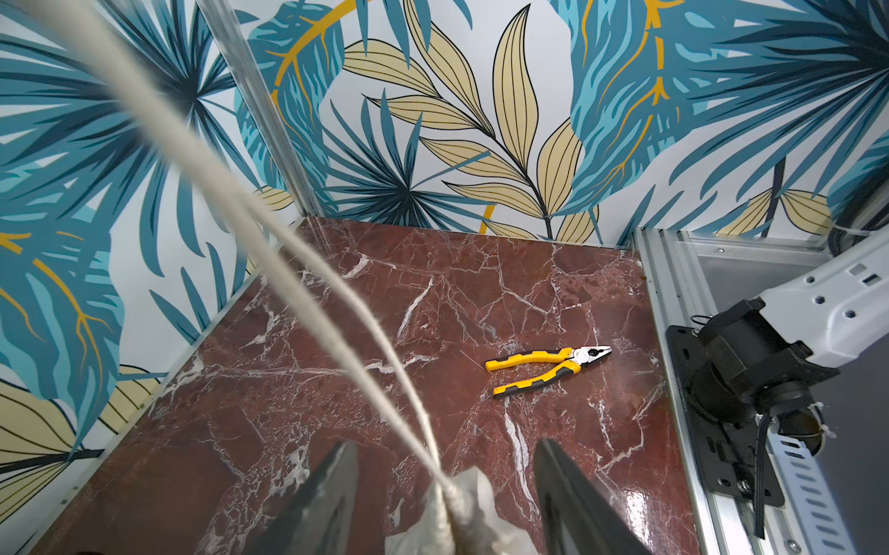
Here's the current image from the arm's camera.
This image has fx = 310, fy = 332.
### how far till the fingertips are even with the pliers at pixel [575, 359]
It's 27.2 centimeters.

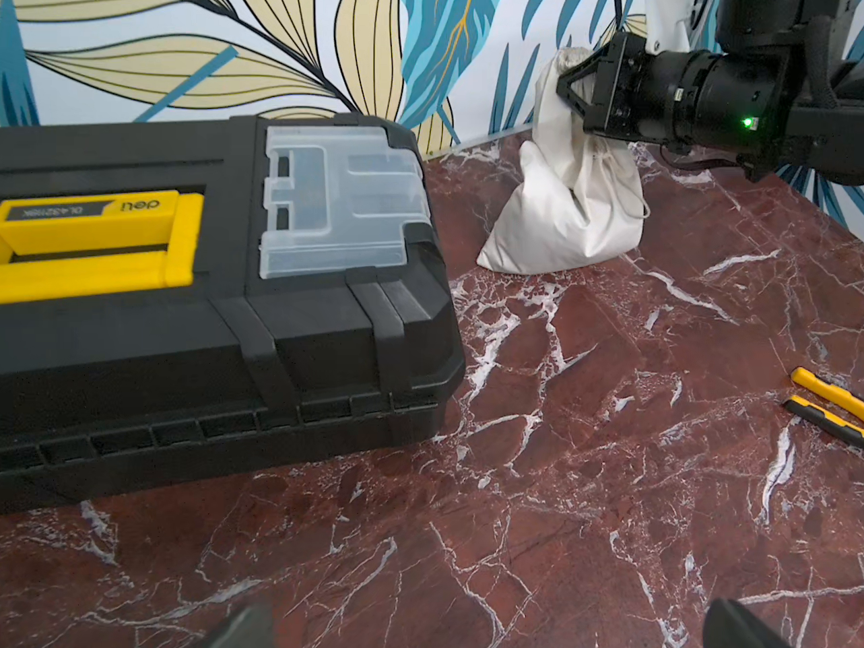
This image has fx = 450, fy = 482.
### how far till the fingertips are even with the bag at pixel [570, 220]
It's 39.9 centimeters.

